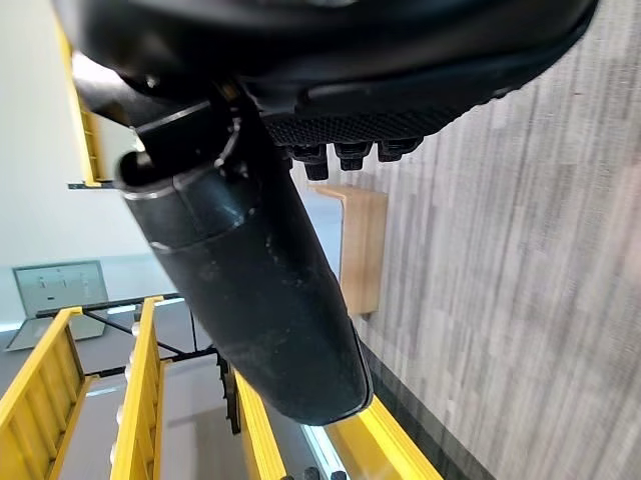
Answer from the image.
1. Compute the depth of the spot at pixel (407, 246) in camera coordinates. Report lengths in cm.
106.4
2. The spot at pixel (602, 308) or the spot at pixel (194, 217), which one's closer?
spot at pixel (194, 217)
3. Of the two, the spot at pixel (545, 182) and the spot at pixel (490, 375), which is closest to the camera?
spot at pixel (545, 182)
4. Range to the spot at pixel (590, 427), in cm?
60.2
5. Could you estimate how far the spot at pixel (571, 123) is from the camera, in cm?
58.9
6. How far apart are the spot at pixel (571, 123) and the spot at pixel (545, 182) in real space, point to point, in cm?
11.8
